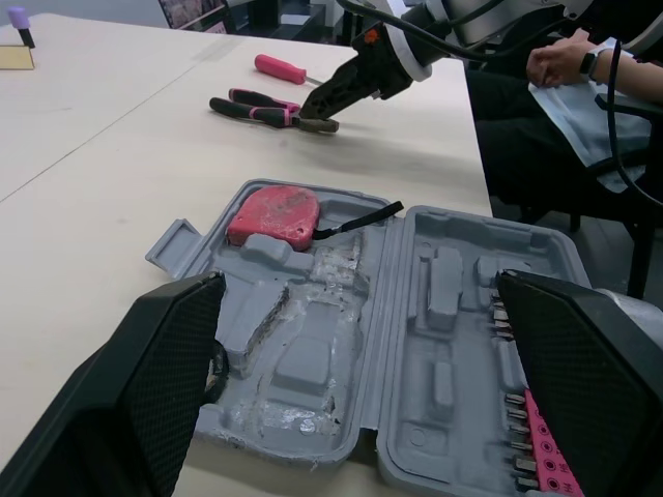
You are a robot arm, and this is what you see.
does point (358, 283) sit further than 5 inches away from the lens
yes

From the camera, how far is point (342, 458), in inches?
The camera is 6.7 inches from point (342, 458).

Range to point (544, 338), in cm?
It's 8.2 centimeters away.

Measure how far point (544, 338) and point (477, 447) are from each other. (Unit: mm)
About 131 millimeters apart.

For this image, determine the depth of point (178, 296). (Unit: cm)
Around 7.6 centimeters.

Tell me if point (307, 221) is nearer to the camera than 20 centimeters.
no

